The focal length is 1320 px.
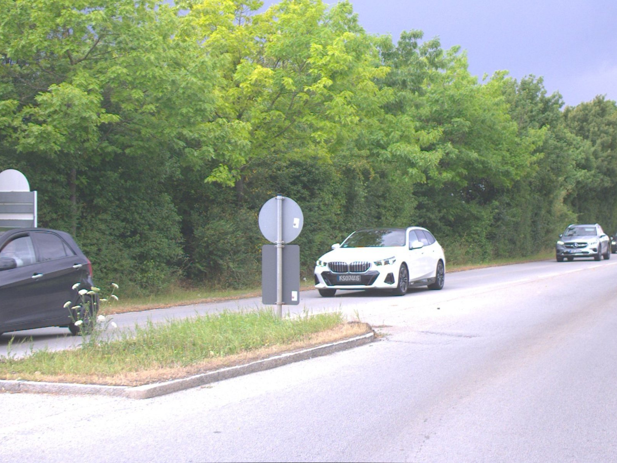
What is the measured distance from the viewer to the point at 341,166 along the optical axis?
3855cm

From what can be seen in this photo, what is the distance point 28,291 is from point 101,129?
9.20 metres

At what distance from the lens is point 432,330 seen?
682 inches

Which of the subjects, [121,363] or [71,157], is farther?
[71,157]

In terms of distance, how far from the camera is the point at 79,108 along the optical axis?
24532 mm

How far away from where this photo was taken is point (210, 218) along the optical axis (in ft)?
111

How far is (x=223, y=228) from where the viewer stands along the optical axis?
107 ft

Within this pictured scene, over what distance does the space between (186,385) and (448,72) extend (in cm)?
4127

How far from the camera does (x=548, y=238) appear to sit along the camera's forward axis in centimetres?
6601

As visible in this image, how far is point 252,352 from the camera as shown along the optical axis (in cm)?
1328

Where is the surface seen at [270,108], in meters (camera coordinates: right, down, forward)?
(-1.02, -3.26, 35.44)

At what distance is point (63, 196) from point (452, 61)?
772 inches

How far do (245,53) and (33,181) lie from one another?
36.4ft

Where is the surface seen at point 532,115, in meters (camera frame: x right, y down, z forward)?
(10.08, -5.19, 59.55)

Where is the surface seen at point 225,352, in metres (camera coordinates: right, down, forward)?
(-0.83, 1.21, 13.35)

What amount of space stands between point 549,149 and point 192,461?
52500 mm

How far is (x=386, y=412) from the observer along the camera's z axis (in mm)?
9893

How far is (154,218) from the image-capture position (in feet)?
94.4

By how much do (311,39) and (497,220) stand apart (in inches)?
906

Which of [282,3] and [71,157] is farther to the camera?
[282,3]

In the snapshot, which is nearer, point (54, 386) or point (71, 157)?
point (54, 386)

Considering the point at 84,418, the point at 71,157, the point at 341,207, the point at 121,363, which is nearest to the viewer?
the point at 84,418

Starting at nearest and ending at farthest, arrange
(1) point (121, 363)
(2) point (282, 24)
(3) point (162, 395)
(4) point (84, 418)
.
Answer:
(4) point (84, 418) → (3) point (162, 395) → (1) point (121, 363) → (2) point (282, 24)
